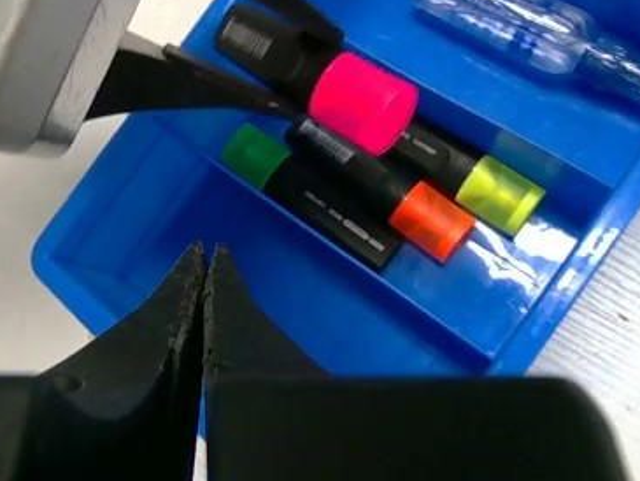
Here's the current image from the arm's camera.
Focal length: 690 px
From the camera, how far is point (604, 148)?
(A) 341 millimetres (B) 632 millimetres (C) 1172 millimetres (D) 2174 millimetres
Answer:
(A)
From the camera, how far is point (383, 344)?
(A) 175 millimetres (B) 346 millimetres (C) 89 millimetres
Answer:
(B)
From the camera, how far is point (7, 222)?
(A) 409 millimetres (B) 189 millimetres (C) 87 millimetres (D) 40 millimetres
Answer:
(A)
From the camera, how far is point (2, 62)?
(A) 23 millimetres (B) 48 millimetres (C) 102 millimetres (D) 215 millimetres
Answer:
(C)
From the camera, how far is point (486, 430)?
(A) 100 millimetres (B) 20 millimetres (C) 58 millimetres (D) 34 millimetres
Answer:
(D)
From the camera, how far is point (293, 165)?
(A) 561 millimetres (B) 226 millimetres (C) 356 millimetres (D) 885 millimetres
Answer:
(C)
